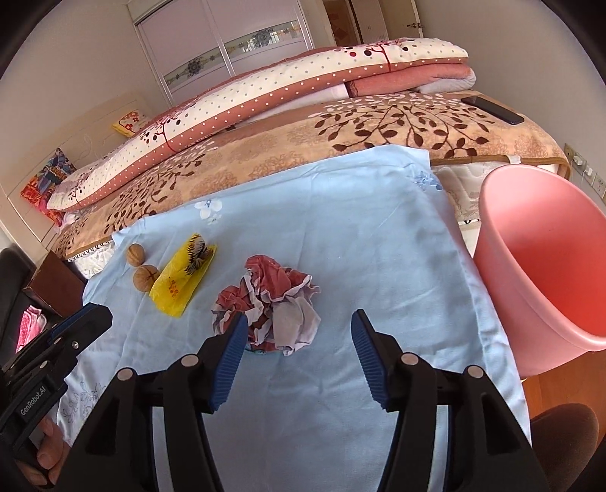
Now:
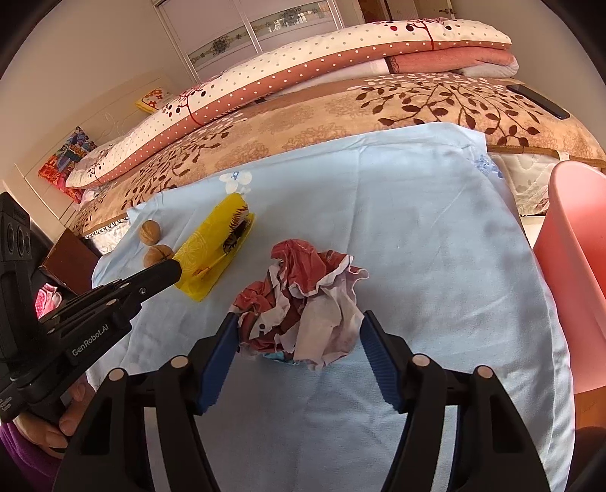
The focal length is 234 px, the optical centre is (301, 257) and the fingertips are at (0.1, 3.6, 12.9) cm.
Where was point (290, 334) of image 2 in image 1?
[264, 329]
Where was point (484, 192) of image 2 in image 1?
[418, 204]
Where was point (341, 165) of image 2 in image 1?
[296, 191]
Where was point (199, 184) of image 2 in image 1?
[177, 211]
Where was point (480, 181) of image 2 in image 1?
[415, 195]
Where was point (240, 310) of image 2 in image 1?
[223, 308]
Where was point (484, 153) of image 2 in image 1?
[425, 169]
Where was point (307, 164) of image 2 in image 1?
[268, 191]
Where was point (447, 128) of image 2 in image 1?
[391, 150]
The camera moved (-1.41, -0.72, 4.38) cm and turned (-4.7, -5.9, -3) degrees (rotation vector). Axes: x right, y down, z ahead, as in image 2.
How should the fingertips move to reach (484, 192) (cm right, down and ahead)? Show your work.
In image 1: (418, 204)
Lens distortion: too large to triangulate
Depth: about 14.7 cm
Right of the camera: about 15.6 cm
Down from the camera: about -5.5 cm
Offset = (right, down, depth) - fingertips = (15.6, -5.5, 14.7) - (0.1, 3.6, 12.9) = (15.5, -9.1, 1.8) cm
If I closed now, would that point be between the fingertips? no
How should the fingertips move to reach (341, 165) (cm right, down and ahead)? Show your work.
In image 1: (296, 191)
Lens distortion: too large to triangulate
Depth: about 22.6 cm
Right of the camera: about 4.1 cm
Down from the camera: about -9.5 cm
Offset = (right, down, depth) - fingertips = (4.1, -9.5, 22.6) - (0.1, 3.6, 12.9) = (4.0, -13.1, 9.7) cm
If I closed now, would that point be between the fingertips? no
